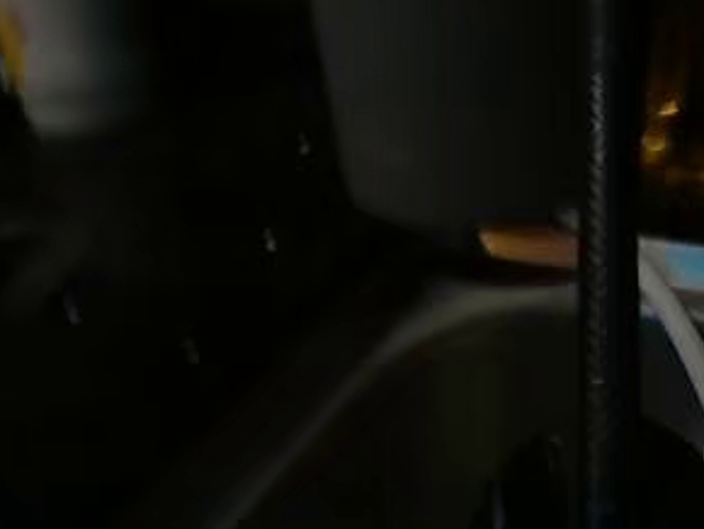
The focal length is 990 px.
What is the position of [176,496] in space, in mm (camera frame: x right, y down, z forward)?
(-51, 69, 299)

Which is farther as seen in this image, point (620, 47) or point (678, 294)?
point (678, 294)

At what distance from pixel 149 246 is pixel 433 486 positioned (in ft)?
0.494

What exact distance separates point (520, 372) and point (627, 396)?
0.319m

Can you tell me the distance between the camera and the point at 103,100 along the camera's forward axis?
0.534 meters

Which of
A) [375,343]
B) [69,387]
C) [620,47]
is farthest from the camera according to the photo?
[375,343]

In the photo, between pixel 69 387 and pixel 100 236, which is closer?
pixel 69 387

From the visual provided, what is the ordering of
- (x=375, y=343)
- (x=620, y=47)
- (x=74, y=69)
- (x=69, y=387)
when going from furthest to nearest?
(x=74, y=69)
(x=375, y=343)
(x=69, y=387)
(x=620, y=47)

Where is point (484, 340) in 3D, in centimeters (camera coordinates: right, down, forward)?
(5.4, 3.1, 39.4)

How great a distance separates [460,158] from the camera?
0.375m

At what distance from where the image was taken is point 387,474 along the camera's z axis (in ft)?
1.232

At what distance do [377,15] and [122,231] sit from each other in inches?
5.74

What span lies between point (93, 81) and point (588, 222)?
47.6cm

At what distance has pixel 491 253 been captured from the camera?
41.5cm

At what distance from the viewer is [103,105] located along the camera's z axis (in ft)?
1.756

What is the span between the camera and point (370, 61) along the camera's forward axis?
0.370m

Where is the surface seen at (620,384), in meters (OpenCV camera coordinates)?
(0.023, 0.010, 0.081)

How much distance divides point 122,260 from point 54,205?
74mm

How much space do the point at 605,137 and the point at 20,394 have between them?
28.1cm

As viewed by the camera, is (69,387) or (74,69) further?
(74,69)

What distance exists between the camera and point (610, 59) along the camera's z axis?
3.23 inches

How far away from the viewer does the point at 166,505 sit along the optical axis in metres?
0.296

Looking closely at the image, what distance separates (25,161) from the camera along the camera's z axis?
515 millimetres
